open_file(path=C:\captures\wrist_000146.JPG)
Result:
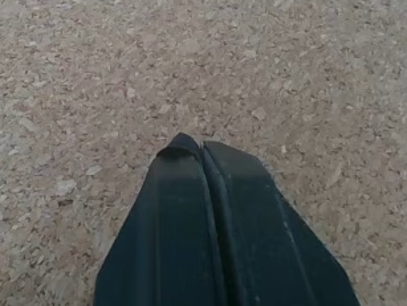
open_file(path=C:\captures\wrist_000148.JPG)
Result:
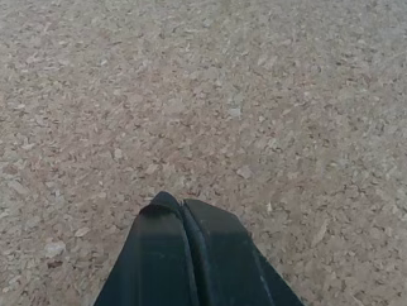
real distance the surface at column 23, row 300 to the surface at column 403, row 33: 14.5 centimetres
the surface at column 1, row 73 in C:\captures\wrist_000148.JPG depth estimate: 13.8 centimetres
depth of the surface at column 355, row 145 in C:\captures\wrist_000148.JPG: 13.2 centimetres
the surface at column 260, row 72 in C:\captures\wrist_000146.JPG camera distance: 13.4 centimetres
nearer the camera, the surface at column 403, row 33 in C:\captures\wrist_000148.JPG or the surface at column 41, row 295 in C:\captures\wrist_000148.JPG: the surface at column 41, row 295 in C:\captures\wrist_000148.JPG
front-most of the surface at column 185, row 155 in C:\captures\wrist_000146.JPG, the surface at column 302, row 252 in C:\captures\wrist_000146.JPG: the surface at column 302, row 252 in C:\captures\wrist_000146.JPG
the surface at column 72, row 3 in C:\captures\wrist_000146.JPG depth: 14.4 centimetres
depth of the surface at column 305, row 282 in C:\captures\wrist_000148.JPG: 10.2 centimetres
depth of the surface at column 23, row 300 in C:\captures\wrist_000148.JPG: 9.1 centimetres
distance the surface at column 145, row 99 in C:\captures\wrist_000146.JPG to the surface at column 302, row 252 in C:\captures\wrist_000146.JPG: 6.4 centimetres
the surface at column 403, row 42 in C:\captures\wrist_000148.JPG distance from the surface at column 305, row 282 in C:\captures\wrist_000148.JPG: 10.1 centimetres
